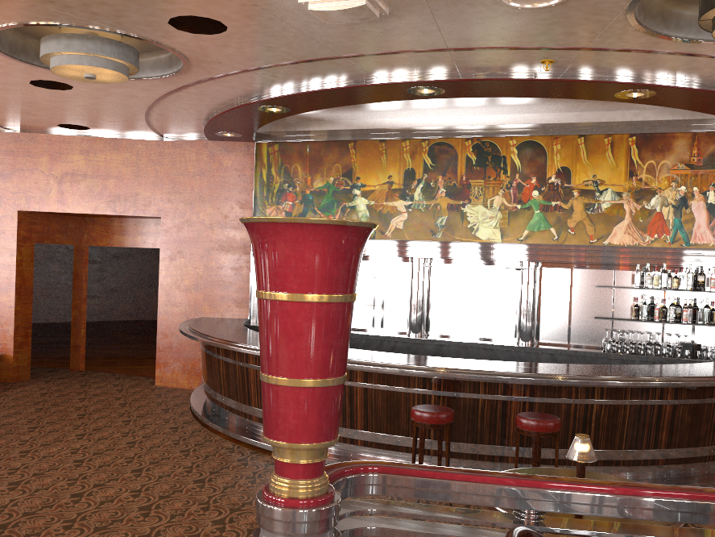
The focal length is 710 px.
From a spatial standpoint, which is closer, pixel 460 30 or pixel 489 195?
pixel 460 30

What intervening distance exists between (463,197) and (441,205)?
295 mm

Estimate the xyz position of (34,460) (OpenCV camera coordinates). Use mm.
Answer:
(-2929, 1740, 6439)

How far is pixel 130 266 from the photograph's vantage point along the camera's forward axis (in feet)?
68.0

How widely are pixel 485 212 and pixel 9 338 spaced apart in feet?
22.6

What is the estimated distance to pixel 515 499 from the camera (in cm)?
218

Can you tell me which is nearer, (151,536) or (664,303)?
(151,536)

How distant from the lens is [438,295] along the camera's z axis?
9441 millimetres

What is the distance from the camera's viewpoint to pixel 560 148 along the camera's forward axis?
871cm

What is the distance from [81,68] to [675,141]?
6.41m

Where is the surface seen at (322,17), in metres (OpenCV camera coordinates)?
(-0.23, -1.68, 4.80)

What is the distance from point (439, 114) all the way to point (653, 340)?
3721 mm

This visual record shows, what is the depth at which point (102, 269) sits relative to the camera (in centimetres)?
2022

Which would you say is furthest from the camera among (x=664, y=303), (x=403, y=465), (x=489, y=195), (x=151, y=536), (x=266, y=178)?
(x=266, y=178)

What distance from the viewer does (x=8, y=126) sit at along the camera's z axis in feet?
32.6

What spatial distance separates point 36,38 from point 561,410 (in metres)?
5.70

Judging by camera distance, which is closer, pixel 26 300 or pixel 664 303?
pixel 664 303

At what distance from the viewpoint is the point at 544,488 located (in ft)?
7.12

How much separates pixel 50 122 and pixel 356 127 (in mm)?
4069

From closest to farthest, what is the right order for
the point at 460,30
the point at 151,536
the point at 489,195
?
the point at 151,536 < the point at 460,30 < the point at 489,195

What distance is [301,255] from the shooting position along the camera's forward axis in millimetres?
1856

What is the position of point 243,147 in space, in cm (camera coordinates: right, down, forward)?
(-161, -170, 1010)

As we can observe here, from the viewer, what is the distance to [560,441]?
6.14 metres
